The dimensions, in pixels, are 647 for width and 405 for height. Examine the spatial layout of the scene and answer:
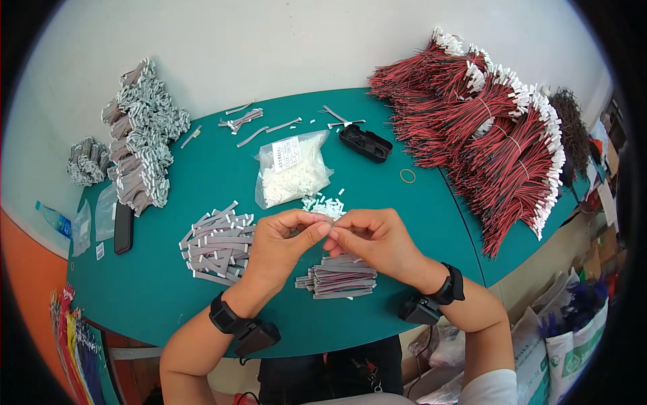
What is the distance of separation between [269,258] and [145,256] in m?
0.309

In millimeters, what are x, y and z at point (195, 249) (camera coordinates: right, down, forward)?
(-201, 88, 297)

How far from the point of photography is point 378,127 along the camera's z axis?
44.1 centimetres

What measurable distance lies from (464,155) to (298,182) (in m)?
0.334

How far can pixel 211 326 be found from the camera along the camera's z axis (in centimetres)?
19.3

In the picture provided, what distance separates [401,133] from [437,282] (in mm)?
329

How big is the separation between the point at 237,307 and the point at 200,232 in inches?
6.85

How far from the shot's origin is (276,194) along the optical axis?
0.345 meters

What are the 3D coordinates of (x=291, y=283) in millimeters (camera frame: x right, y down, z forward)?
(-37, 131, 294)

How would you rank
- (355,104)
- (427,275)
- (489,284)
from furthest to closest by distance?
1. (355,104)
2. (489,284)
3. (427,275)

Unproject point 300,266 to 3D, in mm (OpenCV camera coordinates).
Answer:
(-23, 107, 305)

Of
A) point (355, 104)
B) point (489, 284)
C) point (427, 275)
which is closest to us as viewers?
point (427, 275)

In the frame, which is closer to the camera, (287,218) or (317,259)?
(287,218)

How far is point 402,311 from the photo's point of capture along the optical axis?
0.223m

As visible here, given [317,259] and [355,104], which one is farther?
[355,104]

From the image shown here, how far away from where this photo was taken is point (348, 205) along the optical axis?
0.356 metres

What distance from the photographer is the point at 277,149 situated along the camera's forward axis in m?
0.361

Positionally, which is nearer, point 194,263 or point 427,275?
point 427,275

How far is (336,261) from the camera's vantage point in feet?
0.991

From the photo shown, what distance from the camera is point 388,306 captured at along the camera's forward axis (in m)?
0.262

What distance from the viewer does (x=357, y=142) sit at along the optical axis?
0.406 metres

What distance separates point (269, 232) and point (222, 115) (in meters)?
0.437

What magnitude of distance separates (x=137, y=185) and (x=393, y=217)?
1.537 ft
